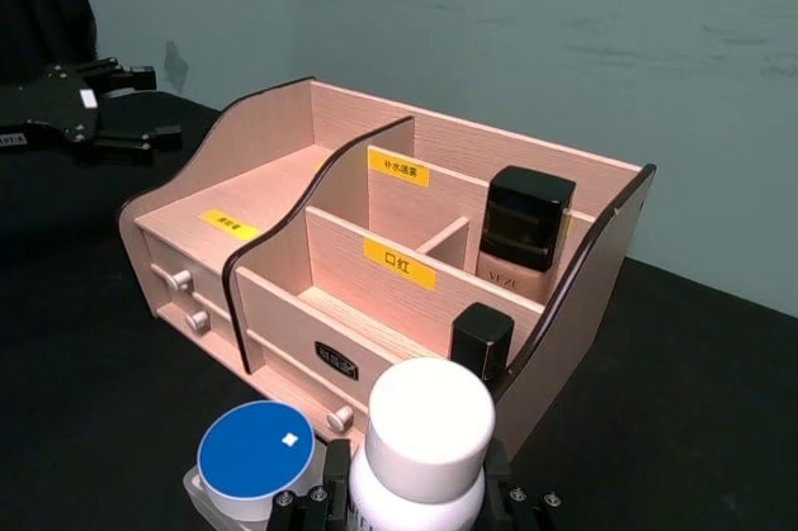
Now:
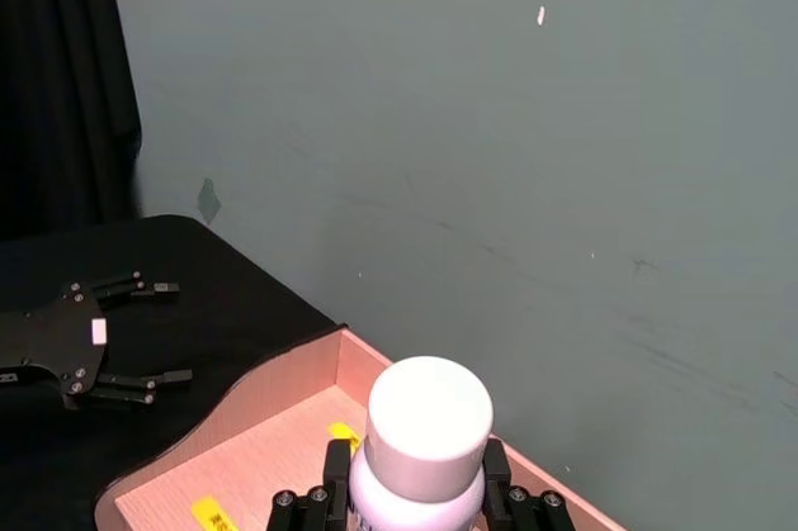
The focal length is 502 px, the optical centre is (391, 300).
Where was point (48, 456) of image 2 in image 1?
[74, 254]
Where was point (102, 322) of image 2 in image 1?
[89, 92]
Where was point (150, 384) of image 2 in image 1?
[145, 136]
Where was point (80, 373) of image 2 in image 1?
[80, 127]
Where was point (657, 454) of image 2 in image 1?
[615, 157]
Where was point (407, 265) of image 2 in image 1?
[370, 56]
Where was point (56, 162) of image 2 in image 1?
[16, 59]
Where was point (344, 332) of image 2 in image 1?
[312, 82]
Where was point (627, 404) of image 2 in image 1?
[583, 118]
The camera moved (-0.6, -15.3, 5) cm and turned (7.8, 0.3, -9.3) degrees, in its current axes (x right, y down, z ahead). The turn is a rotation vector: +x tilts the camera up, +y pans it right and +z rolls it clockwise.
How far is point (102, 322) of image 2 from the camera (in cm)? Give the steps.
Same point in image 1: (89, 92)
Lens distortion: small
With the camera's turn undone = (89, 92) rotated by (-7.8, -0.3, 9.3) degrees = (131, 124)
Disparity in y = 124 - 322 = -198 px
Pixels from centre = 124 - 300 = -176 px
Depth = (focal length * move down - pixels from centre * move ahead) / disparity = (502 * (-15.3) - (-176) * 5) / (-198) = (-7680.6 - (-880)) / (-198) = -6800.6 / (-198) = 34.3 cm
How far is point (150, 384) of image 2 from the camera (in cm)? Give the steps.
Same point in image 1: (145, 136)
Lens distortion: small
With the camera's turn undone = (145, 136) rotated by (-7.8, -0.3, 9.3) degrees = (175, 172)
Disparity in y = 172 - 384 = -212 px
Pixels from centre = 172 - 300 = -128 px
Depth = (focal length * move down - pixels from centre * move ahead) / disparity = (502 * (-15.3) - (-128) * 5) / (-212) = (-7680.6 - (-640)) / (-212) = -7040.6 / (-212) = 33.2 cm
